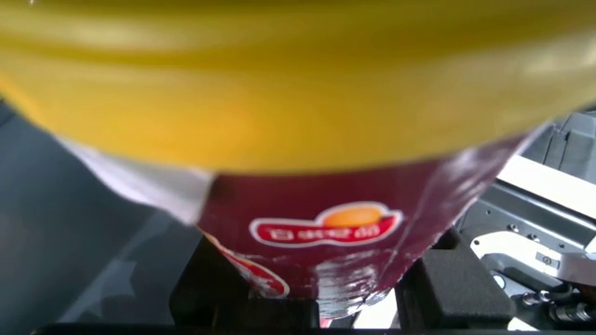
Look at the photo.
hey which is further back, the surface at column 527, row 264 or the surface at column 42, row 249
Answer: the surface at column 527, row 264
Measure the surface at column 499, row 234 to the surface at column 575, row 217, straight line. Use cm.
Answer: about 10.2 cm
How far from the camera would you say the surface at column 499, row 234 is (cm)?
Answer: about 40.3 cm
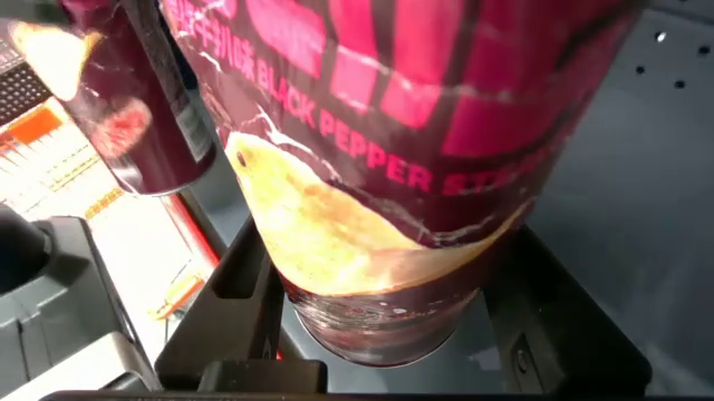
hey which is further back, the surface at column 50, row 237 or the surface at column 654, row 124
Answer: the surface at column 50, row 237
Measure the surface at column 50, row 237 to the surface at column 654, row 124, straight line. Use cm.
Answer: about 60.7 cm
How far from the camera would you say the surface at column 61, row 231 is (cm)?
Answer: about 44.5 cm
